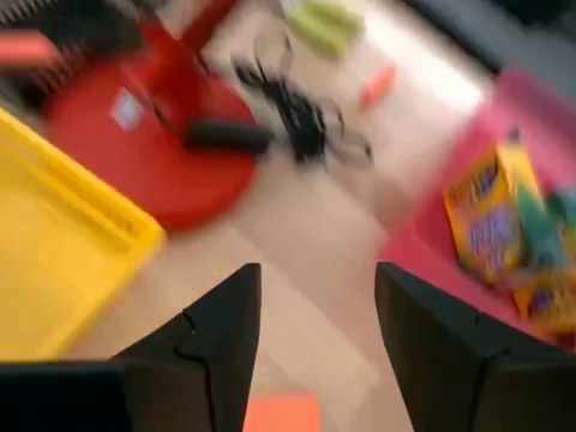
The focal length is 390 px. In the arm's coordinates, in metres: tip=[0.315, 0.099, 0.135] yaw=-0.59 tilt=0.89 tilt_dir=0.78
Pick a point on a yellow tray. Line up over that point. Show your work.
Yellow tray: at (30, 240)
Where the gripper would land: (242, 359)
Offset right in the picture ~ -0.134 m
Offset up in the picture ~ 0.062 m
Picture right, in the arm's axes = (cos(yaw), sin(yaw)) = (cos(-0.59), sin(-0.59)) = (0.831, -0.556)
Picture up, in the arm's axes = (-sin(yaw), cos(yaw)) = (0.556, 0.831)
Move = offset right * picture right + offset up * picture up = -0.134 * (0.831, -0.556) + 0.062 * (0.556, 0.831) = (-0.077, 0.126) m
New position = tip + move = (0.315, 0.099) + (-0.077, 0.126) = (0.238, 0.225) m
Distance to move = sqrt((-0.077)**2 + 0.126**2) = 0.148 m
Lined up already (within 0.02 m)? 0.148 >= 0.02, so no
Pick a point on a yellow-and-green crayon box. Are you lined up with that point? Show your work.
Yellow-and-green crayon box: at (481, 196)
Where the gripper would land: (242, 359)
Offset right in the picture ~ 0.162 m
Offset up in the picture ~ 0.113 m
Picture right, in the arm's axes = (cos(yaw), sin(yaw)) = (cos(-0.59), sin(-0.59)) = (0.831, -0.556)
Picture up, in the arm's axes = (-sin(yaw), cos(yaw)) = (0.556, 0.831)
Move = offset right * picture right + offset up * picture up = 0.162 * (0.831, -0.556) + 0.113 * (0.556, 0.831) = (0.197, 0.004) m
New position = tip + move = (0.315, 0.099) + (0.197, 0.004) = (0.512, 0.103) m
Distance to move = sqrt(0.197**2 + 0.004**2) = 0.197 m
Lined up (within 0.02 m)? 0.197 >= 0.02, so no
